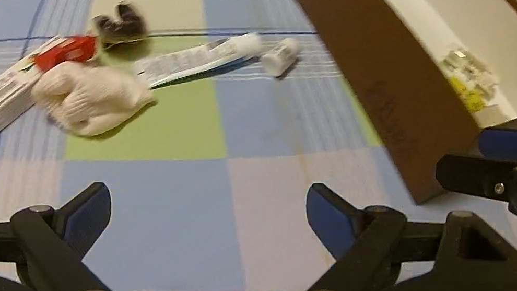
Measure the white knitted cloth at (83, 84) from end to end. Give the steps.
Actual size ~ 7.3 cm
Opposite edges: (66, 61), (114, 127)
Size in the image = sqrt((114 - 66)**2 + (127 - 61)**2) = 82 px
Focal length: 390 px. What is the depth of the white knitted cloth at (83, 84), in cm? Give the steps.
Depth = focal length * actual size / size in the image = 390 * 7.3 / 82 = 34.7 cm
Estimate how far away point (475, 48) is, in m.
0.468
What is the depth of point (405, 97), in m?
0.321
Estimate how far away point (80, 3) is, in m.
0.479
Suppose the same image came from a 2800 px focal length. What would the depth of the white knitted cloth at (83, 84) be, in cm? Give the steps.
Depth = focal length * actual size / size in the image = 2800 * 7.3 / 82 = 249.3 cm
